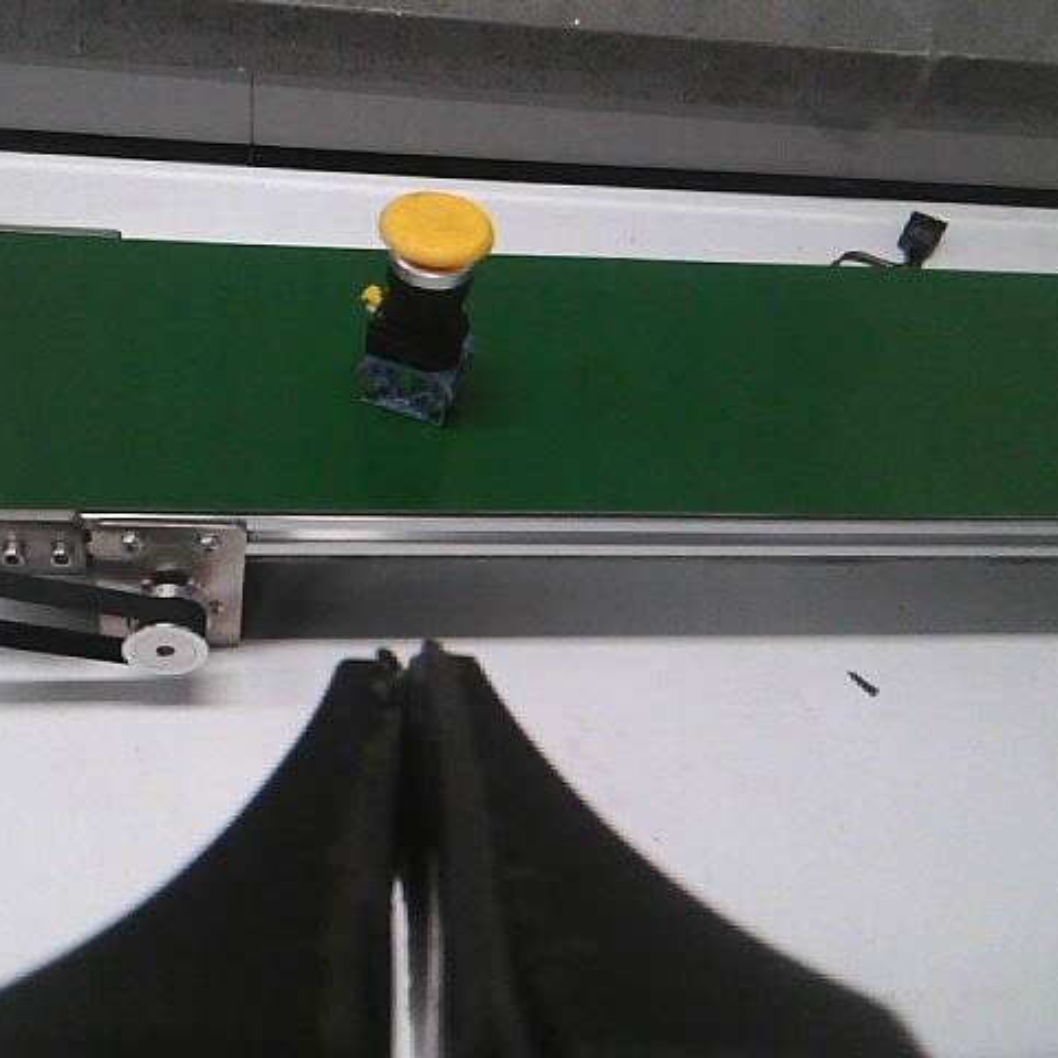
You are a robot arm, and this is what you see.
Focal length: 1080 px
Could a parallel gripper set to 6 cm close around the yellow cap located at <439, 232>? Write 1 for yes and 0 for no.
1
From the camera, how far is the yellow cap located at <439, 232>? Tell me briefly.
The range from the camera to the yellow cap located at <439, 232> is 0.344 m.
